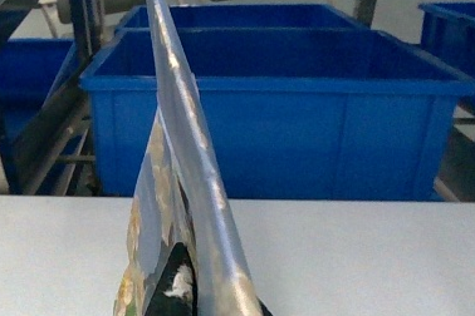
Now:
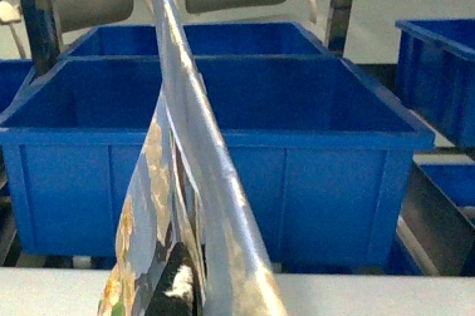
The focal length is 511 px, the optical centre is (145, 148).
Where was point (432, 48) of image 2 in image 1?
[456, 25]
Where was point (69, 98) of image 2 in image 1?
[128, 64]
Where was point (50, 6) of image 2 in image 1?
out of view
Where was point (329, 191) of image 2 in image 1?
[381, 133]
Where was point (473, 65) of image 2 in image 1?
out of view
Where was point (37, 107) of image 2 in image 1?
[111, 65]
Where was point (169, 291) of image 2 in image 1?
on the gripper
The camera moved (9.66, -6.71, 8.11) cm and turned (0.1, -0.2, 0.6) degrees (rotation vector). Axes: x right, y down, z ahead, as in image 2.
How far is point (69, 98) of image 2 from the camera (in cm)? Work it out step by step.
Same point in image 1: (128, 64)
Lens distortion: small
Without the rotation = (128, 64) rotated by (-0.1, 0.2, -0.6) degrees = (129, 65)
Shift in x = 129 - 69 = 60 px
Pixels from centre = 129 - 145 = -16 px
Depth = (focal length * move right - pixels from centre * move ahead) / shift = (511 * 9.66 - (-16) * 8.11) / 60 = (4936.26 - (-129.76)) / 60 = 5066.02 / 60 = 84.4 cm
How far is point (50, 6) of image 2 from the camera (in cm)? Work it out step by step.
Same point in image 1: out of view, so can't triangulate
Depth by eye: about 115.0 cm
